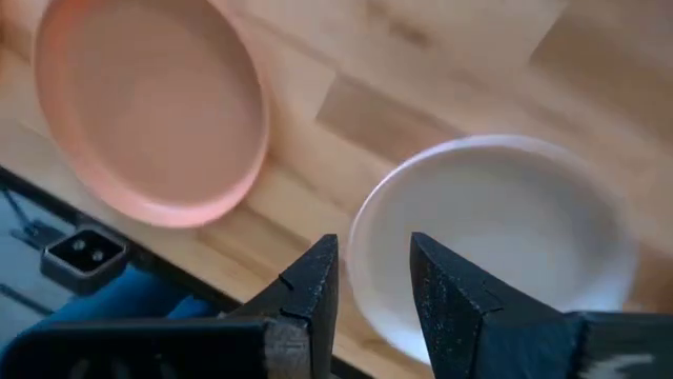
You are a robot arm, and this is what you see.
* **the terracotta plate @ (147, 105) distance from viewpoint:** 26 centimeters.
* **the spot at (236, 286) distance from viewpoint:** 31 centimeters.
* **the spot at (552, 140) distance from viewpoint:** 22 centimeters.
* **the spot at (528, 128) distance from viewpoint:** 22 centimeters.
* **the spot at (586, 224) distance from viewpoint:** 24 centimeters.
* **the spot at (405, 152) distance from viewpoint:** 24 centimeters.
